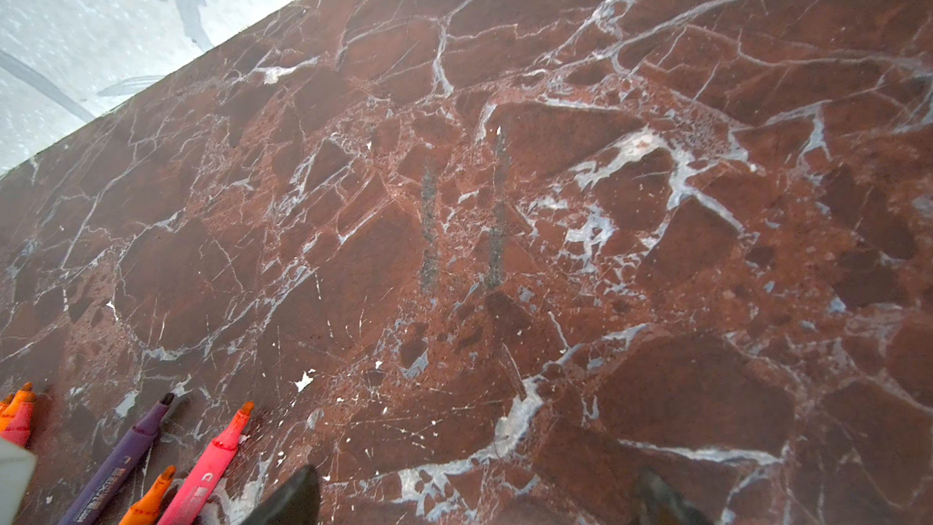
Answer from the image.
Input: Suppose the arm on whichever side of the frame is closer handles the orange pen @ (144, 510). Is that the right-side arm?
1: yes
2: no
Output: 2
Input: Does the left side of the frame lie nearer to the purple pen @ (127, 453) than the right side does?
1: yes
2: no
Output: 1
